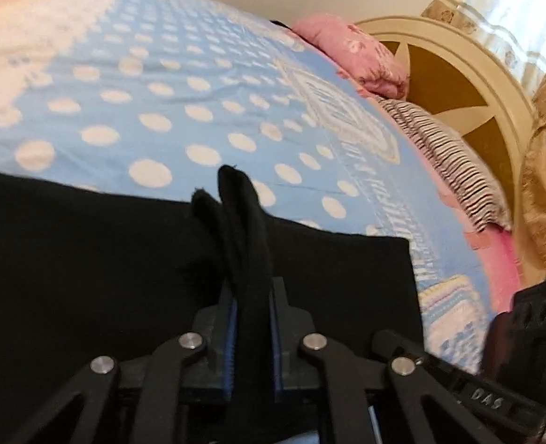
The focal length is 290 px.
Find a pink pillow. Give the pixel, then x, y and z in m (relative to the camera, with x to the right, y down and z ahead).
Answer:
(351, 53), at (0.331, -0.679, 0.997)

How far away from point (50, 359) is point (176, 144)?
19.7 centimetres

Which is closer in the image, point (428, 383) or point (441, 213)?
point (428, 383)

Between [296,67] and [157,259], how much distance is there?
66.6cm

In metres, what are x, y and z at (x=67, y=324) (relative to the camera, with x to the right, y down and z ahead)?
(-0.089, 0.046, 0.096)

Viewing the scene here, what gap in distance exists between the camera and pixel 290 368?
2.74 inches

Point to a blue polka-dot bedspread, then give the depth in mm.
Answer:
(168, 105), 268 mm

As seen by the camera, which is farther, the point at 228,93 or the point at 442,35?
the point at 442,35

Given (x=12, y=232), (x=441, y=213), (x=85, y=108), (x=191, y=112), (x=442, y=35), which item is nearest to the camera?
(x=12, y=232)

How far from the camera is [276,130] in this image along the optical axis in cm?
34.7

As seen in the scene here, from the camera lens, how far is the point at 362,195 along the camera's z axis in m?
0.355

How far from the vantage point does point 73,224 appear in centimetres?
12.4

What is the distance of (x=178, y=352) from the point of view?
0.069 m

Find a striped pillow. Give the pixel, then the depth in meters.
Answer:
(449, 170), 0.743 meters

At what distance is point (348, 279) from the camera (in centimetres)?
21.8

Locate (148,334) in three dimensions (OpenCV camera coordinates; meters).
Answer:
(-0.057, 0.053, 0.117)

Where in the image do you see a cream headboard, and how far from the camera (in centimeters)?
(449, 81), 104.0 centimeters

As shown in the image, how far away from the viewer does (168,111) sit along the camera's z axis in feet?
0.858

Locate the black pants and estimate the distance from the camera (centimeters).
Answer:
(50, 278), 10.2 centimeters

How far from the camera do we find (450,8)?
38.42 inches

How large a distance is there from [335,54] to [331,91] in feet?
1.747

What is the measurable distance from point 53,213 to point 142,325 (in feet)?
0.252
